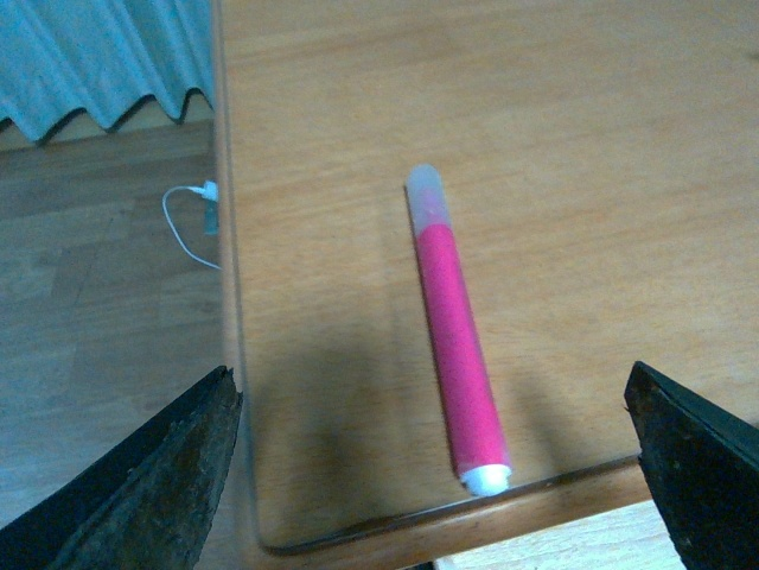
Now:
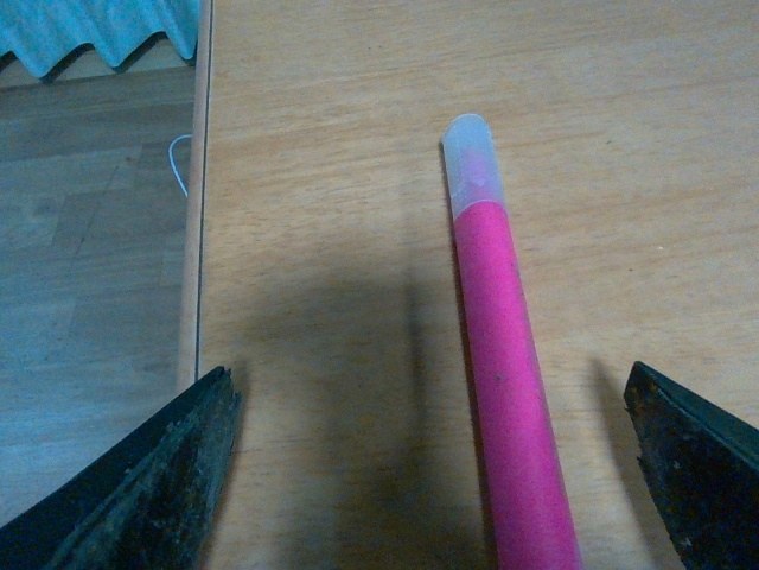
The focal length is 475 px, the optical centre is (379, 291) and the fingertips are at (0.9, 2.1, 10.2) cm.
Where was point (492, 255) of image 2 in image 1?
[444, 259]
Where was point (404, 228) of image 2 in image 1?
[382, 246]
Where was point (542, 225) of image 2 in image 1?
[479, 238]
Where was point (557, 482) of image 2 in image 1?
[491, 398]
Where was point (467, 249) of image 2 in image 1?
[426, 257]
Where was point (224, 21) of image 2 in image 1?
[237, 101]
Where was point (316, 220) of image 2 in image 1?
[317, 244]
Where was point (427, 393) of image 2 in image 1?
[403, 354]
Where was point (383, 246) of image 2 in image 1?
[367, 259]
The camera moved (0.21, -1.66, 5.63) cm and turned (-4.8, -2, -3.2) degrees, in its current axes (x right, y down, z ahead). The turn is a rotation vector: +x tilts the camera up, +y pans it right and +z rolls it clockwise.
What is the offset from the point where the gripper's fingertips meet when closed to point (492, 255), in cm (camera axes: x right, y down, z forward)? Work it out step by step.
In image 1: (444, 259)
Lens distortion: small
Corrected for the turn = (444, 259) rotated by (4.8, 2, 3.2) degrees = (464, 223)
Shift in y = 223 − 255 = -32 px
Pixels from centre = 223 − 291 = -68 px
Depth = (focal length × move down − pixels from centre × move ahead) / shift = (475 × (-1.66) − (-68) × 5.63) / (-32) = (-788.5 − (-382.84)) / (-32) = -405.66 / (-32) = 12.7 cm
Right of the camera = (x − centre x) × depth / focal length = (492 − 379) × 12.7 / 475 = 3.0 cm
Down from the camera = (y − centre y) × depth / focal length = (255 − 291) × 12.7 / 475 = -1.0 cm
Offset = (right, down, depth) − fingertips = (3.0, -1.0, 12.7) − (0.9, 2.1, 10.2) = (2.1, -3.1, 2.5) cm
Would the fingertips close on that exact spot? no
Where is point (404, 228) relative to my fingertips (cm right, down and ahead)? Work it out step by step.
In image 1: (382, 246)
Lens distortion: small
Corrected for the turn = (382, 246) rotated by (4.8, 2, 3.2) degrees = (402, 206)
Shift in y = 206 − 228 = -22 px
Pixels from centre = 206 − 291 = -85 px
Depth = (focal length × move down − pixels from centre × move ahead) / shift = (475 × (-1.66) − (-85) × 5.63) / (-22) = (-788.5 − (-478.55)) / (-22) = -309.95 / (-22) = 14.1 cm
Right of the camera = (x − centre x) × depth / focal length = (404 − 379) × 14.1 / 475 = 0.7 cm
Down from the camera = (y − centre y) × depth / focal length = (228 − 291) × 14.1 / 475 = -1.9 cm
Offset = (right, down, depth) − fingertips = (0.7, -1.9, 14.1) − (0.9, 2.1, 10.2) = (-0.2, -4.0, 3.9) cm
Would the fingertips close on that exact spot? no
